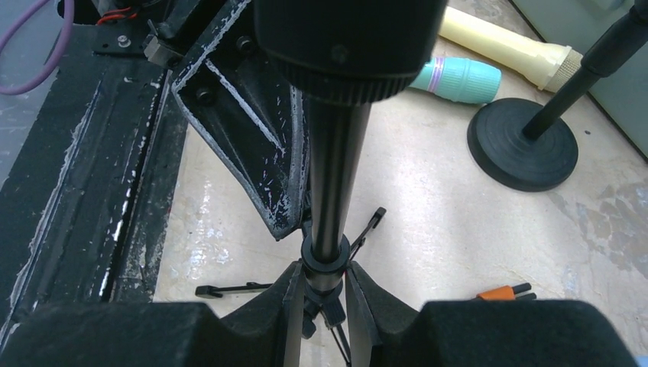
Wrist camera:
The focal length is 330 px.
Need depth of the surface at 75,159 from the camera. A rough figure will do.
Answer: about 0.32 metres
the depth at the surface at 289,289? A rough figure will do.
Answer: about 0.10 metres
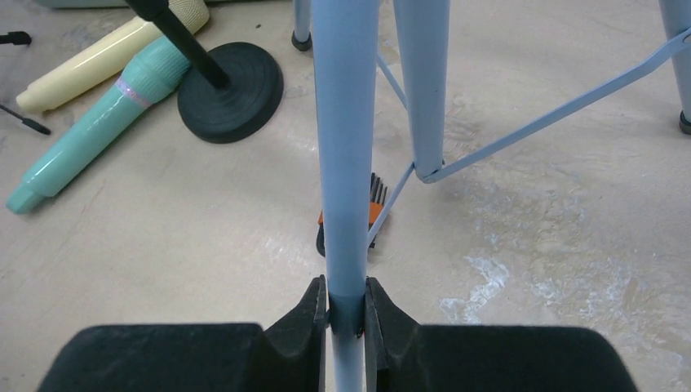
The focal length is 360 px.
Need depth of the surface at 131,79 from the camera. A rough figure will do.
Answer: about 0.35 metres
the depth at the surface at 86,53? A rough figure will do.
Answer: about 0.38 metres
